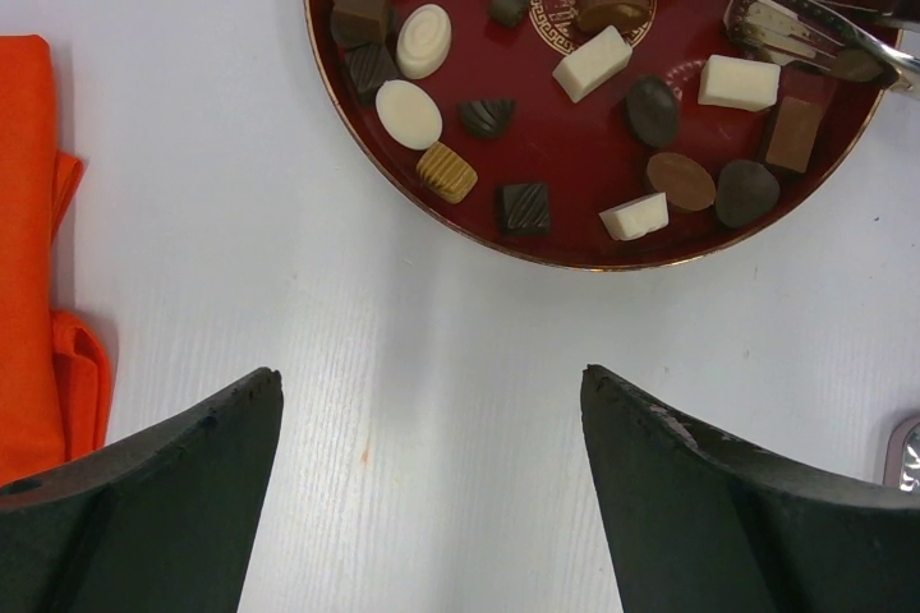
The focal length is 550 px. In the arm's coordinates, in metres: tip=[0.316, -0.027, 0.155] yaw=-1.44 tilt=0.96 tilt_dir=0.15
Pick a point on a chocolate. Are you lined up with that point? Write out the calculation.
Chocolate: at (486, 115)
Where the gripper would land, going straight down: (438, 365)
Error right in the picture ≈ 0.025 m
Error up in the picture ≈ 0.125 m
Picture right, in the arm's axes = (cos(yaw), sin(yaw)) = (cos(-1.44), sin(-1.44)) = (0.130, -0.991)
Picture up, in the arm's axes = (-sin(yaw), cos(yaw)) = (0.991, 0.130)
Move = error right × picture right + error up × picture up = 0.025 × (0.130, -0.991) + 0.125 × (0.991, 0.130) = (0.127, -0.009) m
Target = tip + move = (0.316, -0.027) + (0.127, -0.009) = (0.443, -0.036) m
Distance to move = √(0.127² + (-0.009)²) = 0.127 m
Lined up (within 0.02 m)? 0.127 ≥ 0.02, so no
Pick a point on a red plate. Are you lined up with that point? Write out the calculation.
Red plate: at (569, 147)
Where the gripper would land, going straight down: (438, 365)
Error right in the picture ≈ 0.071 m
Error up in the picture ≈ 0.115 m
Picture right, in the arm's axes = (cos(yaw), sin(yaw)) = (cos(-1.44), sin(-1.44)) = (0.130, -0.991)
Picture up, in the arm's axes = (-sin(yaw), cos(yaw)) = (0.991, 0.130)
Move = error right × picture right + error up × picture up = 0.071 × (0.130, -0.991) + 0.115 × (0.991, 0.130) = (0.123, -0.055) m
Target = tip + move = (0.316, -0.027) + (0.123, -0.055) = (0.439, -0.082) m
Distance to move = √(0.123² + (-0.055)²) = 0.135 m
Lined up (within 0.02 m)? 0.135 ≥ 0.02, so no
